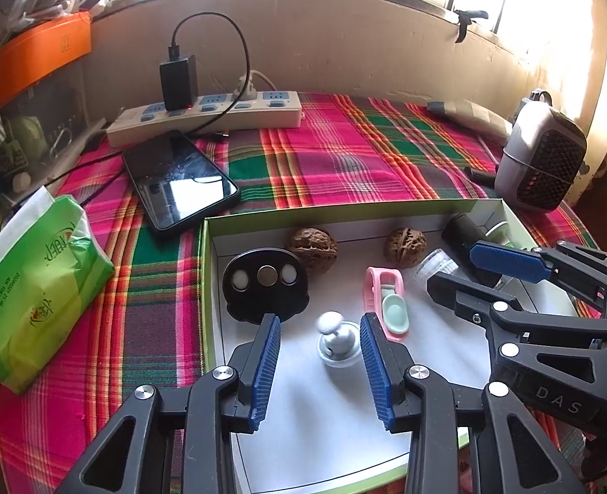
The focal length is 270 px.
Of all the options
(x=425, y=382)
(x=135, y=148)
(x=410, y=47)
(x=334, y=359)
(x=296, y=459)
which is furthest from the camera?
(x=410, y=47)

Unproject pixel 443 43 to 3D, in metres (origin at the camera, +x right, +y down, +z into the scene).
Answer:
(0.264, -0.401, 0.360)

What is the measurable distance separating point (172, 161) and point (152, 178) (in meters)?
0.028

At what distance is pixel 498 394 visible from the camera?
0.056m

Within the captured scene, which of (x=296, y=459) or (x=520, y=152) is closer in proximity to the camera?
(x=296, y=459)

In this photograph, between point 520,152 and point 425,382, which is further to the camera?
point 520,152

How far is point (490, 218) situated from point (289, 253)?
19.3 cm

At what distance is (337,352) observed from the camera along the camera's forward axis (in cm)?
12.8

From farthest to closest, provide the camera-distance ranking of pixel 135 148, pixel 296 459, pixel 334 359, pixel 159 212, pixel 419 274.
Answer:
1. pixel 135 148
2. pixel 159 212
3. pixel 419 274
4. pixel 334 359
5. pixel 296 459

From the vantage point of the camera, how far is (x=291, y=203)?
0.697ft

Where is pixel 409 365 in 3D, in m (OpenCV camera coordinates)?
(0.036, 0.040, 0.080)

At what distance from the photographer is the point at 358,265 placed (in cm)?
17.6

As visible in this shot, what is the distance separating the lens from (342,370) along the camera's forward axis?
13.1 cm

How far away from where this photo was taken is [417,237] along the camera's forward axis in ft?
0.535

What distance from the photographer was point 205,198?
19.8cm

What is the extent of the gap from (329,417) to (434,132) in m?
0.407

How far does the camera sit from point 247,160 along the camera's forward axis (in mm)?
248

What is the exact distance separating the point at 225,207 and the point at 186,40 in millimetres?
347

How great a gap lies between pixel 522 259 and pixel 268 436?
0.174 m

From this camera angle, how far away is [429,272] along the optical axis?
0.496 feet

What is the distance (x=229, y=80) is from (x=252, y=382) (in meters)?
0.461

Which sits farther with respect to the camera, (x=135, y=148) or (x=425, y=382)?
(x=135, y=148)

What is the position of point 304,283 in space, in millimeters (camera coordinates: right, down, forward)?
(0, 20, 148)
